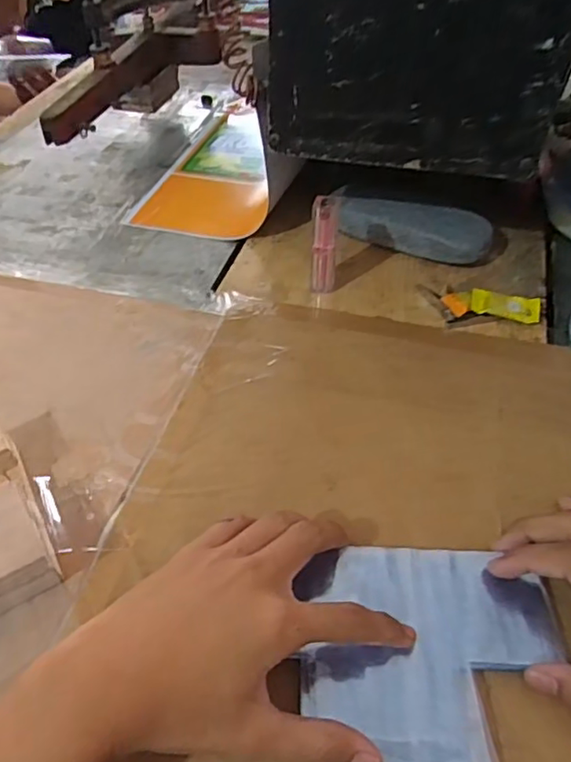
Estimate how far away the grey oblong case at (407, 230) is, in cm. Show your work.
Edges: (338, 220), (493, 242)
Physical size: about 14.6 cm
Size in pixels = sqrt((493 - 338)^2 + (242 - 220)^2) = 157 px
Focal length: about 580 px
Depth = focal length * physical size / size in pixels = 580 * 14.6 / 157 = 53.9 cm
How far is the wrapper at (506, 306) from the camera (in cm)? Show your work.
Edges: (469, 301), (542, 312)
Physical size: about 5.9 cm
Size in pixels = sqrt((542 - 469)^2 + (312 - 301)^2) = 74 px
Depth = focal length * physical size / size in pixels = 580 * 5.9 / 74 = 46.2 cm
